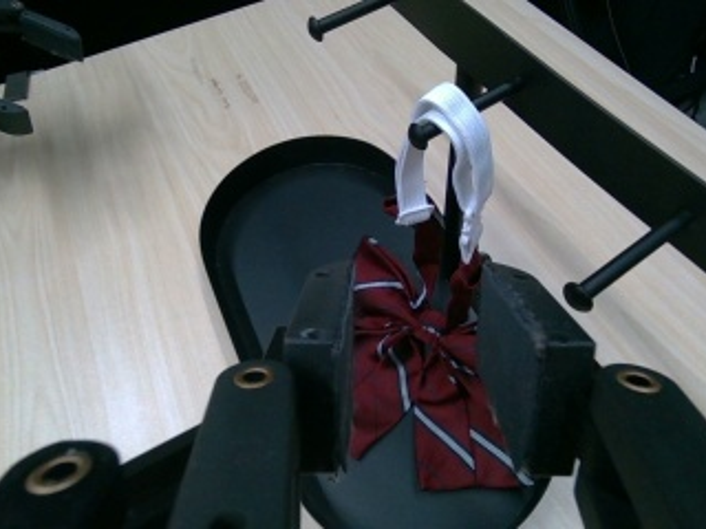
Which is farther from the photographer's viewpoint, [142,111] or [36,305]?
[142,111]

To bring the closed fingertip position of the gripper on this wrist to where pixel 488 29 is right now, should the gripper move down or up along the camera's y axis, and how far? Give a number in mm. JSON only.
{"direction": "up", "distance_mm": 83}

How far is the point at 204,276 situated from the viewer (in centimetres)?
34.6

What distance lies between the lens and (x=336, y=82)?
17.86 inches

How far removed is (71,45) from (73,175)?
0.104 m

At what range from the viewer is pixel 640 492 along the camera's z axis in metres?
0.052

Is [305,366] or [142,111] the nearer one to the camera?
[305,366]

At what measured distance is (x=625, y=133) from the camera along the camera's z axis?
127mm

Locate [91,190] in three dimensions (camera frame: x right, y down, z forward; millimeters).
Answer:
(-217, -61, 404)

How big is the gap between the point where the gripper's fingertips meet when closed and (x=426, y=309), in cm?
15.1

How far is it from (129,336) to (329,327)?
0.291 m

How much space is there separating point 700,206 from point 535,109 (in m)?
0.058

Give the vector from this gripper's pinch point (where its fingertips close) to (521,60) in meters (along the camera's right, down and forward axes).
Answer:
(0.040, -0.071, 0.036)

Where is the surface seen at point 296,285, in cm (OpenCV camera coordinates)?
(-3.8, 1.4, 33.2)

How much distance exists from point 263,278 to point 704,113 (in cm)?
150.3

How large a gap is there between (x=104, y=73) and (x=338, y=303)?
521 millimetres

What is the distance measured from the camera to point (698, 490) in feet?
0.157

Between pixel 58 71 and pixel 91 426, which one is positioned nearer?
pixel 91 426

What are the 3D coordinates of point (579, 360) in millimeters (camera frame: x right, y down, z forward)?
(33, 14, 69)

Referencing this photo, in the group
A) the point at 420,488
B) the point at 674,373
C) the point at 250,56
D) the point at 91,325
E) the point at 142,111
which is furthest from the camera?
the point at 250,56

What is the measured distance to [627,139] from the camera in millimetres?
128

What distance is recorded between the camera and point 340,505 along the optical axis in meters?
0.255

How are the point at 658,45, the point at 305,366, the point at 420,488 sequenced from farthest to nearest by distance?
1. the point at 658,45
2. the point at 420,488
3. the point at 305,366

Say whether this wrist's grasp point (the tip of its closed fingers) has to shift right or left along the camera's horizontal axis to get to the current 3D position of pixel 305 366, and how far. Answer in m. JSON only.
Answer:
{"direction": "left", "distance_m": 0.020}

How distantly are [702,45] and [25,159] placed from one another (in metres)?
1.552

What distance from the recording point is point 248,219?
1.204 feet

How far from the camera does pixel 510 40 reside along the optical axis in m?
0.147
